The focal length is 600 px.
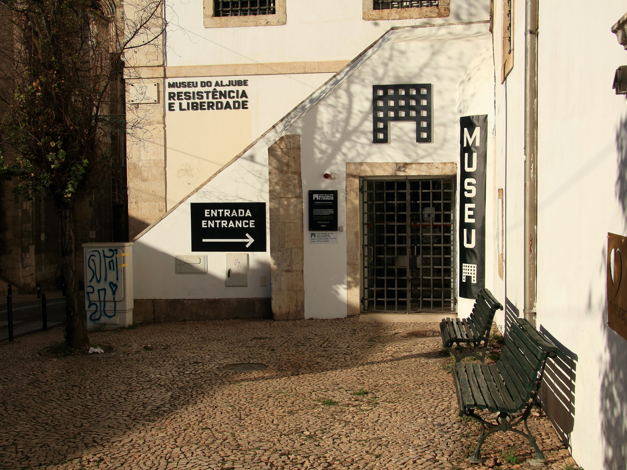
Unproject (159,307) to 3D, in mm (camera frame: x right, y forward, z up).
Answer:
(-2888, 11222, -1357)

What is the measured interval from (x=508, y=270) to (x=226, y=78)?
934 cm

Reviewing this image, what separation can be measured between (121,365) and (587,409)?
5.84 metres

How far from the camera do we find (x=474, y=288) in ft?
31.2

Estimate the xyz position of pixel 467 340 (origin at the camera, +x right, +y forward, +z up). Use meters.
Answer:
(1.76, 6.89, -1.21)

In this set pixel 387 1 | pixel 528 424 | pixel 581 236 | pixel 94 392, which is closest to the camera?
pixel 581 236

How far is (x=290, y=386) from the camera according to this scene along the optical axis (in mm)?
6732

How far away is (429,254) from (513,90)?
13.7 ft

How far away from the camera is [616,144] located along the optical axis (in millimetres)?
3687

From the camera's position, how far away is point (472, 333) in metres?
7.12

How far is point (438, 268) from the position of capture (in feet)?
35.7

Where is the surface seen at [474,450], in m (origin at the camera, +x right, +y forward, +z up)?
(1.22, 4.58, -1.64)

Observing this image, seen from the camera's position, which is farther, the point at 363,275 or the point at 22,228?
the point at 22,228

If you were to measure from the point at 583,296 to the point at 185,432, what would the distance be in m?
3.49

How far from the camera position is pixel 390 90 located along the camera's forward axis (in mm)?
10404

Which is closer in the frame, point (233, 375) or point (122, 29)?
point (233, 375)

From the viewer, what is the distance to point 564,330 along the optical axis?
16.0ft

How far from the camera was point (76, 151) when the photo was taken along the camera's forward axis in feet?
27.3

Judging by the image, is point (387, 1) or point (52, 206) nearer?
point (387, 1)

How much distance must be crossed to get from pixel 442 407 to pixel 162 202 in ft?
36.1

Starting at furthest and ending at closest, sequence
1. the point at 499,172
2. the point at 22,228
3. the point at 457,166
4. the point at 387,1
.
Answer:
1. the point at 22,228
2. the point at 387,1
3. the point at 457,166
4. the point at 499,172

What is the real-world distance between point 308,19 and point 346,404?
11001mm

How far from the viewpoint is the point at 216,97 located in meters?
14.8
